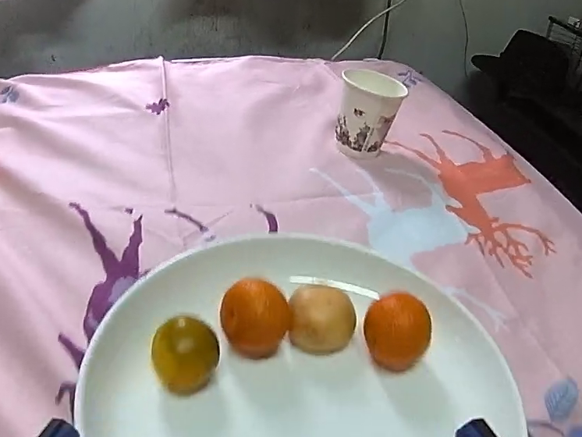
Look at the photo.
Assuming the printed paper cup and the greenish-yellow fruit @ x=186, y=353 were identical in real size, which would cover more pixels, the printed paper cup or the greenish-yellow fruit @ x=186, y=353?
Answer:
the greenish-yellow fruit
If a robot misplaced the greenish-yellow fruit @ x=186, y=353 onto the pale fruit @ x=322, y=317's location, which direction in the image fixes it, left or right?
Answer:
left
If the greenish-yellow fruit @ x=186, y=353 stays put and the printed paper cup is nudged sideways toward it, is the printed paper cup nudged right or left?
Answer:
left
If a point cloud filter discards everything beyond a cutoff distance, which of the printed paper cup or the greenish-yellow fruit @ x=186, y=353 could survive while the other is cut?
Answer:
the greenish-yellow fruit
